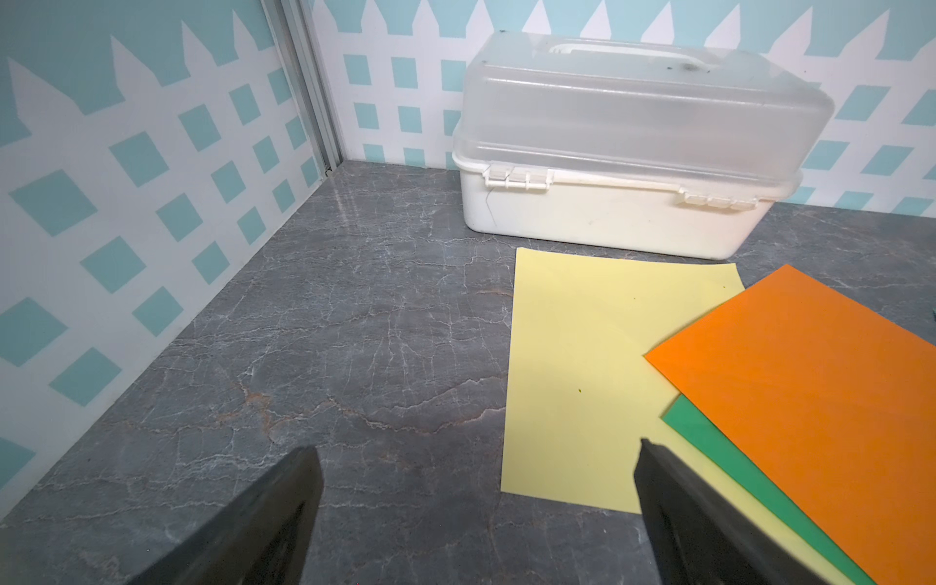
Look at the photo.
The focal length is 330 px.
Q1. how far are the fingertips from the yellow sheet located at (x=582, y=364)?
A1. 148mm.

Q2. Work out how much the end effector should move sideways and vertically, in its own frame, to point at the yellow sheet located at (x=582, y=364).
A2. Right: 75mm, then down: 59mm.

